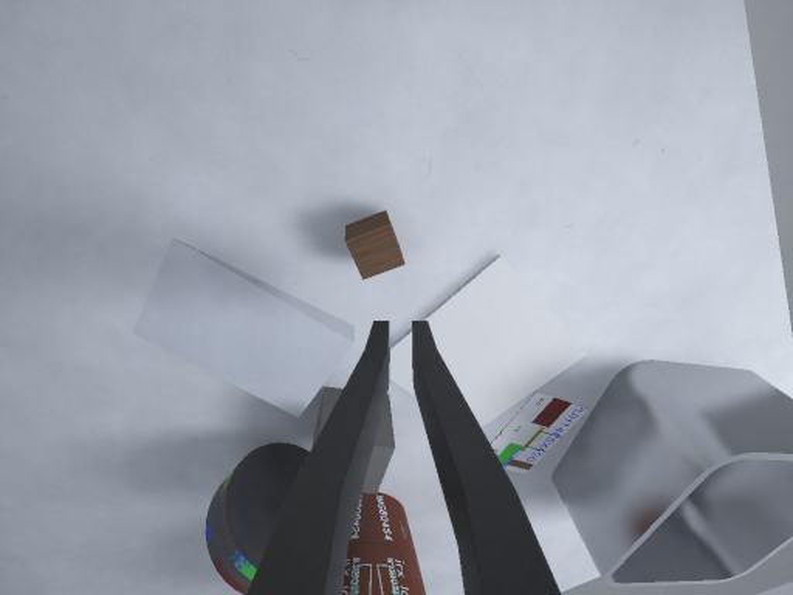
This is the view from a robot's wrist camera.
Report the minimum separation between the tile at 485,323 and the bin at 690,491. approximately 40 mm
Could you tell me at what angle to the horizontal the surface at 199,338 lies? approximately 9°
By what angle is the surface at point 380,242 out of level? approximately 0°
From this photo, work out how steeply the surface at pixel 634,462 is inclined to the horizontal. approximately 90°
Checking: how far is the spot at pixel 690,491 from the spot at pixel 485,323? approximately 153 mm
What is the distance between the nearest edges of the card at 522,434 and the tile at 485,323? approximately 6 mm
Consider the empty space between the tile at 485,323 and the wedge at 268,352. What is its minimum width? approximately 24 mm
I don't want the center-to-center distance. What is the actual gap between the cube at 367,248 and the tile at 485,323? approximately 44 mm
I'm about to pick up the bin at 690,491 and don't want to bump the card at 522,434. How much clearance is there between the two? approximately 5 mm
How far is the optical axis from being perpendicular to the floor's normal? approximately 60°
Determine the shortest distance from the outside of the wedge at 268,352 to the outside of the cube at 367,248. approximately 39 mm
